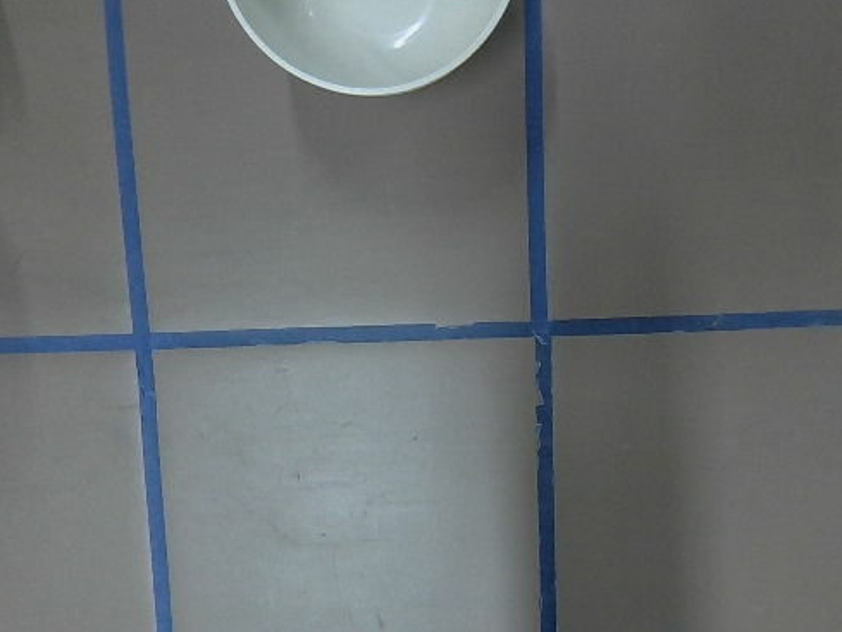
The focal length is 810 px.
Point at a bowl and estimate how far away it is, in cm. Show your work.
Location: (362, 28)
Edge pixels: (243, 27), (495, 27)
Size in pixels = 495 − 243 = 252 px
Physical size ≈ 13.1 cm
Distance from the camera = focal length × physical size / size in pixels = 810 × 13.1 / 252 = 42.1 cm
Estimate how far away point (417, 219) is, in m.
0.473
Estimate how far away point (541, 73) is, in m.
0.458
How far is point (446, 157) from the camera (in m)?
0.467
